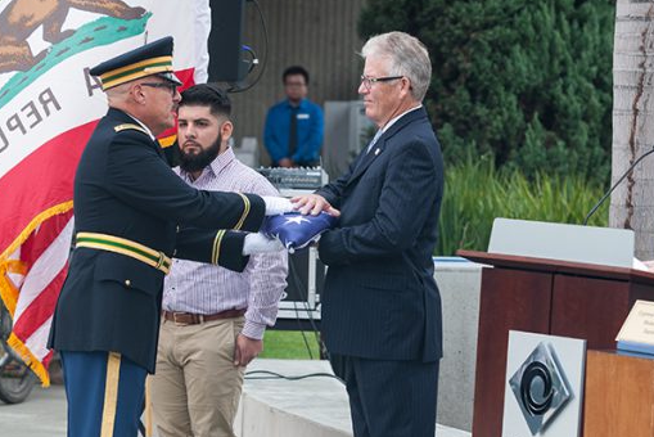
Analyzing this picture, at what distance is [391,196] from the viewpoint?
6.25 m

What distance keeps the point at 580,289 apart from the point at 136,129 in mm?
1848

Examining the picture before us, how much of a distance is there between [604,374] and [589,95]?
13809 mm

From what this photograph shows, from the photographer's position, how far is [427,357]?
249 inches

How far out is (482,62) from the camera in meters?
18.2

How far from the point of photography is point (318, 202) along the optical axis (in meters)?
6.45

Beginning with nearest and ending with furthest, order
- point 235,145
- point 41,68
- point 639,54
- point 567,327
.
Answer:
point 567,327, point 41,68, point 639,54, point 235,145

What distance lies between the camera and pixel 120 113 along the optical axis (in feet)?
21.0

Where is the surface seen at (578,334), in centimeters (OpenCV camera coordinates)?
(74, 34, 526)

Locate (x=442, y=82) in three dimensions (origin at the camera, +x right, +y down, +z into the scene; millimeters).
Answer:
(1190, -1396, 18556)

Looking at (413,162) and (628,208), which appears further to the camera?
(628,208)

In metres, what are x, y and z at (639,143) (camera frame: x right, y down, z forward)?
(1.57, -0.38, 9.07)

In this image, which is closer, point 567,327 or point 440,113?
point 567,327

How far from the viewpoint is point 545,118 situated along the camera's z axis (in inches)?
733

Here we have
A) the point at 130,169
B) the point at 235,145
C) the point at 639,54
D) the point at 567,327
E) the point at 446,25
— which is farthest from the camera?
the point at 235,145

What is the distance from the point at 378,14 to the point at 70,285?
12.7m

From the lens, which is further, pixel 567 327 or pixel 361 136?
pixel 361 136

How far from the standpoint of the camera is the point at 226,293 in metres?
7.12

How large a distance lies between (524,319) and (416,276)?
986 millimetres

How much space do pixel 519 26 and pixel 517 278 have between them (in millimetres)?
13066

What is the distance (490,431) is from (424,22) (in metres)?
13.4

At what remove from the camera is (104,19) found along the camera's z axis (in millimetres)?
7630

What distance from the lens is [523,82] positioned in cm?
1819
